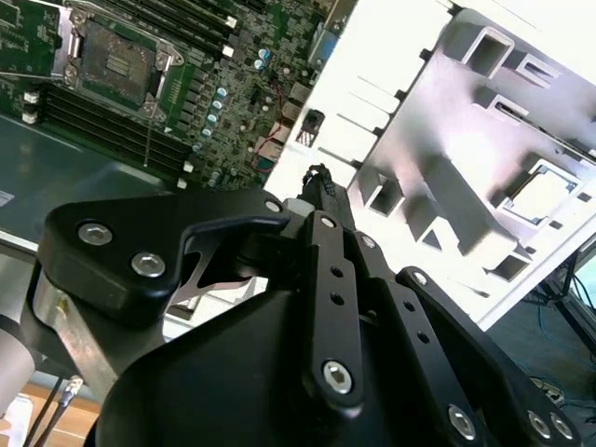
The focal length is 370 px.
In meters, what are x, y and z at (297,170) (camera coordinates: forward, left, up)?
(0.205, 0.000, 0.028)

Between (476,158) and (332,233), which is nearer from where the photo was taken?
(332,233)

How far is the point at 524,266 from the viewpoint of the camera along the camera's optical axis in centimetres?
38.9

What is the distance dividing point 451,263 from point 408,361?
400 millimetres

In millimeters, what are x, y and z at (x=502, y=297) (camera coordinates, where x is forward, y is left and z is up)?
(470, -264, -99)

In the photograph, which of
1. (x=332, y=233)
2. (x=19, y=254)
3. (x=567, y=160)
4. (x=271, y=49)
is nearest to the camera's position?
(x=332, y=233)

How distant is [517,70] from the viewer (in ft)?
0.99

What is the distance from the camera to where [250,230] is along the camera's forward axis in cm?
10.8

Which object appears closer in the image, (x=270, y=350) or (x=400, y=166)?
(x=270, y=350)

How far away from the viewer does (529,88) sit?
0.33 meters

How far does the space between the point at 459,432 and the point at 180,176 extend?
34.3 centimetres

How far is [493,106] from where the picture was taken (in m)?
0.32

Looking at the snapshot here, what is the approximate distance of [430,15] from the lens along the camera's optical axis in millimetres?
309

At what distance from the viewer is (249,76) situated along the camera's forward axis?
12.69 inches

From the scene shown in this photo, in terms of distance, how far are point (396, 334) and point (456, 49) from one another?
0.29 meters

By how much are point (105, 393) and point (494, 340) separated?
1.96m

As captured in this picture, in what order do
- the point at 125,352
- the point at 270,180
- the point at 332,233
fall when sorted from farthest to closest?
the point at 270,180 → the point at 332,233 → the point at 125,352

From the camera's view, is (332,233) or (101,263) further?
(332,233)

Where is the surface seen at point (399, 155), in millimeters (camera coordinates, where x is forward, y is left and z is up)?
(370, -103, 66)

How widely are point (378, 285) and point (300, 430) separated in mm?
51

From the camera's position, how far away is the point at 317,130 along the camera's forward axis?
0.634 feet

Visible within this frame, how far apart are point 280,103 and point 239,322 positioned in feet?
0.93

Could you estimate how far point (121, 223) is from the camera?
8.2 centimetres
